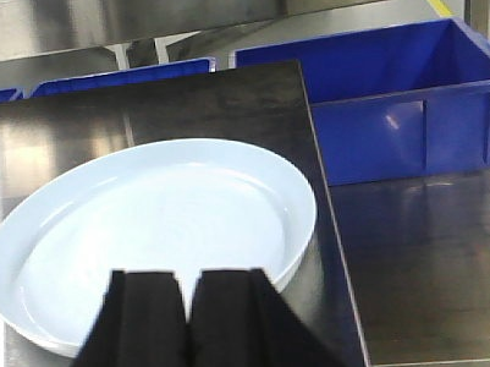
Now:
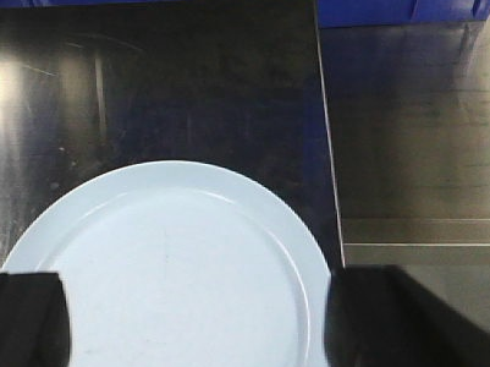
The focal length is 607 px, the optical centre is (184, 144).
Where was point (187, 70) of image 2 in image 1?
[189, 109]
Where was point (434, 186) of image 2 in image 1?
[477, 308]
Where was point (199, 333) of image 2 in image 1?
[193, 251]
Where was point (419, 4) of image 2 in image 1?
[429, 151]
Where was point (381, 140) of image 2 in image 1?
[415, 272]
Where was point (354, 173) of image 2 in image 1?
[392, 303]
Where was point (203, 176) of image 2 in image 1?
[198, 151]
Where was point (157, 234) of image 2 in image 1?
[157, 198]
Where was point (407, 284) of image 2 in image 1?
on the gripper
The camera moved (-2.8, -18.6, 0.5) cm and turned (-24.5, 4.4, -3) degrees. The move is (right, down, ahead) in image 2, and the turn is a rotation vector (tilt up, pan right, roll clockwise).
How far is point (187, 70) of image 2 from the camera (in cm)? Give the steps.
Match in image 1: (189, 109)
Lens distortion: small
With the camera's turn undone = (189, 109) rotated by (24.5, -4.4, 3) degrees = (149, -177)
Parallax in y = -177 - 70 = -247 px
Pixels from centre = -177 - 144 = -321 px
Depth = (focal length * move down - pixels from centre * move ahead) / parallax = (607 * (-18.6) - (-321) * 0.5) / (-247) = (-11290.2 - (-160.5)) / (-247) = -11129.7 / (-247) = 45.1 cm
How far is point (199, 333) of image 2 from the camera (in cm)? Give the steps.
Match in image 1: (193, 251)
Lens distortion: small
With the camera's turn undone = (193, 251) rotated by (24.5, -4.4, 3) degrees = (147, -14)
Parallax in y = -14 - 333 = -347 px
Pixels from centre = -14 - 144 = -158 px
Depth = (focal length * move down - pixels from centre * move ahead) / parallax = (607 * (-18.6) - (-158) * 0.5) / (-347) = (-11290.2 - (-79)) / (-347) = -11211.2 / (-347) = 32.3 cm
